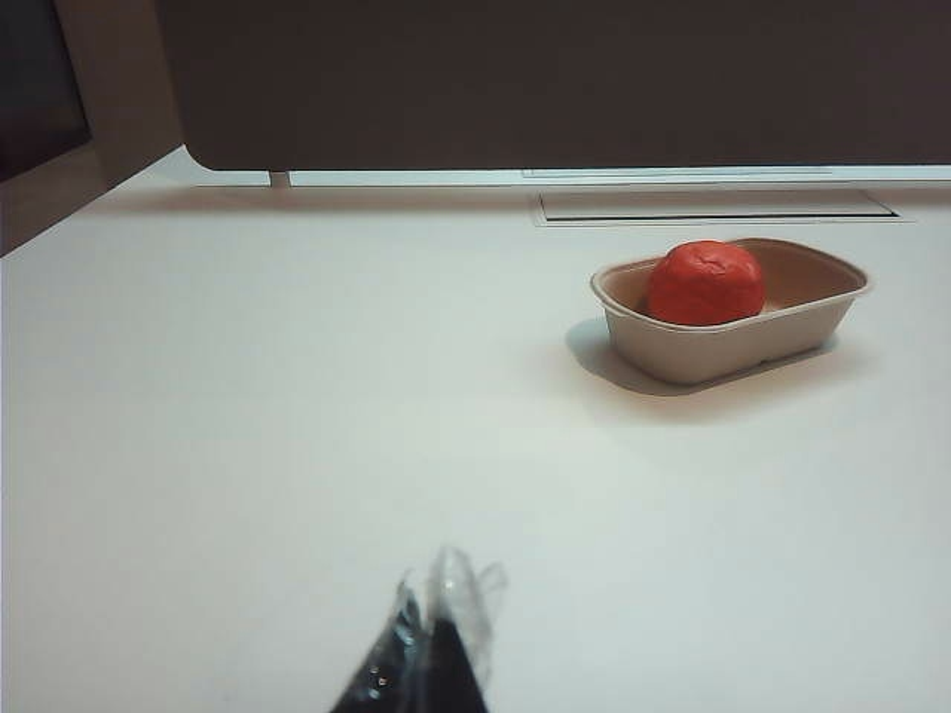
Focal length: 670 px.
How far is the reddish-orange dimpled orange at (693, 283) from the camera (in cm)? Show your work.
Real size: about 7.3 cm
Edge pixels: (647, 283), (764, 283)
Size in the image = 764 - 647 = 117 px
Distance from the camera = focal length * real size / size in the image = 670 * 7.3 / 117 = 41.8 cm
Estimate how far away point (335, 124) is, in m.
0.790
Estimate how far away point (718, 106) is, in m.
0.775
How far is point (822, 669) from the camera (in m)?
0.256
